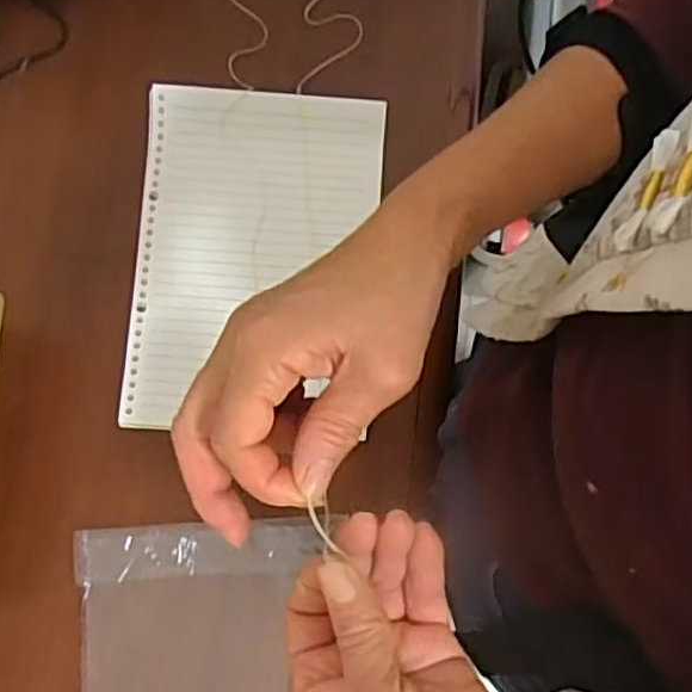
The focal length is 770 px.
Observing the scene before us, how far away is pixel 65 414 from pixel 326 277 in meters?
0.33

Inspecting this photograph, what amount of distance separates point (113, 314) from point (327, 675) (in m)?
0.36

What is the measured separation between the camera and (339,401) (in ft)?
0.94

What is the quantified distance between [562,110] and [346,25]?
0.36 metres

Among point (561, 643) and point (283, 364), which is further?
point (561, 643)

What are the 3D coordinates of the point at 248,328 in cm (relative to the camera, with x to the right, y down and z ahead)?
(-3.6, -0.6, 27.9)

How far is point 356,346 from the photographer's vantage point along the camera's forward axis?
0.28 m

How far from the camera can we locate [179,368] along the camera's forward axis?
21.63 inches

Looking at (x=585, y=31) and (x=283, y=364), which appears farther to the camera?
(x=585, y=31)

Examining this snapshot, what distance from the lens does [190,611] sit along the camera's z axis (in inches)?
20.40

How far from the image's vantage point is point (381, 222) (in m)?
0.30

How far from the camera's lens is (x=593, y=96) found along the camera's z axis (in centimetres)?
31.6

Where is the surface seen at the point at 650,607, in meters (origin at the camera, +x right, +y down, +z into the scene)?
(0.112, 0.097, 0.288)

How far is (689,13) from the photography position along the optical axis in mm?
315

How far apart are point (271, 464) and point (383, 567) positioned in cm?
6.7

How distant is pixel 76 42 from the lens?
0.61 metres

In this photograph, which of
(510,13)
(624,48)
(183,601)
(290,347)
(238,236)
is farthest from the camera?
(510,13)

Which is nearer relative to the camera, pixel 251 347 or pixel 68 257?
pixel 251 347

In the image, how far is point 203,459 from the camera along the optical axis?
0.990 feet

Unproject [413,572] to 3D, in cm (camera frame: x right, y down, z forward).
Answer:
(2.7, 9.1, 30.9)

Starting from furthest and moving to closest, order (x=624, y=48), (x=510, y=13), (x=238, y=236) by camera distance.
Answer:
1. (x=510, y=13)
2. (x=238, y=236)
3. (x=624, y=48)

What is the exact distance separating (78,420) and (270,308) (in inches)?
12.34

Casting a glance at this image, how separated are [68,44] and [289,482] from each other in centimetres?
47.8
